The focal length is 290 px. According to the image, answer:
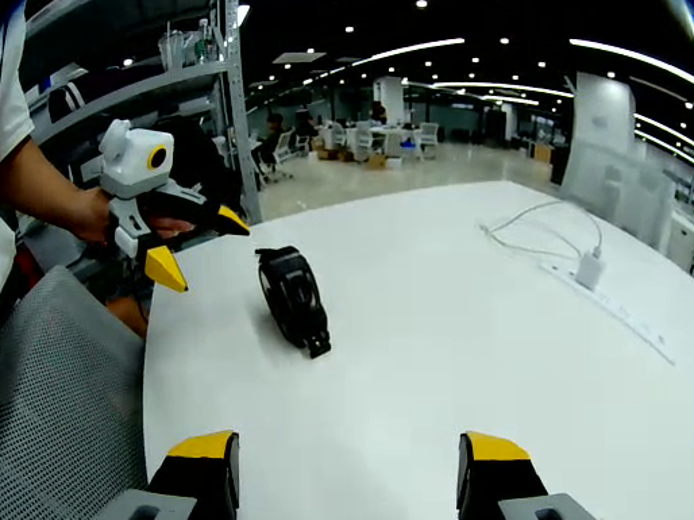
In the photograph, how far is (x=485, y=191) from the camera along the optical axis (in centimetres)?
78.0

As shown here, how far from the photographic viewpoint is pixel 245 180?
0.964 meters

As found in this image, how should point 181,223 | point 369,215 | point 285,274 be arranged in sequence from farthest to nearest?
1. point 369,215
2. point 181,223
3. point 285,274

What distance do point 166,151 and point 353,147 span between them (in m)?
4.065

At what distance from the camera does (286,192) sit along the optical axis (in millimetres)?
3175

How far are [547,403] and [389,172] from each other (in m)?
3.757

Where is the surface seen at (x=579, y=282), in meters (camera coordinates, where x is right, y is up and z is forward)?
(0.376, -0.024, 0.350)

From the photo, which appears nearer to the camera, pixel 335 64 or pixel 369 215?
pixel 369 215

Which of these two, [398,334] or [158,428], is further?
[398,334]

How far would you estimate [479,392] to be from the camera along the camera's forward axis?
0.695 ft

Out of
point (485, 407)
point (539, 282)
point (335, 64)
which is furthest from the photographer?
point (335, 64)

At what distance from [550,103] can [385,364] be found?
5.935 meters

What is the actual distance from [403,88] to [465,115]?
51.02 inches

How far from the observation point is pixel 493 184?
0.876m

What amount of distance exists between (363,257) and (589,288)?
374 millimetres

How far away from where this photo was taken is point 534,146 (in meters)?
4.320

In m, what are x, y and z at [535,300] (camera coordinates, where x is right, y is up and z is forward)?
(0.251, -0.047, 0.320)

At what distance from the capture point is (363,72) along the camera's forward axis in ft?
15.437

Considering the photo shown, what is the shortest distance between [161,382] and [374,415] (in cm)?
21.5

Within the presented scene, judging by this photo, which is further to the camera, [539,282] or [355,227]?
[355,227]

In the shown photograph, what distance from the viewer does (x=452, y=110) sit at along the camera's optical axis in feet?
15.608

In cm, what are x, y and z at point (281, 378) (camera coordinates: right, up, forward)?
(-6.0, -10.7, 23.8)

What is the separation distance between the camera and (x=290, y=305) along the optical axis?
263 millimetres
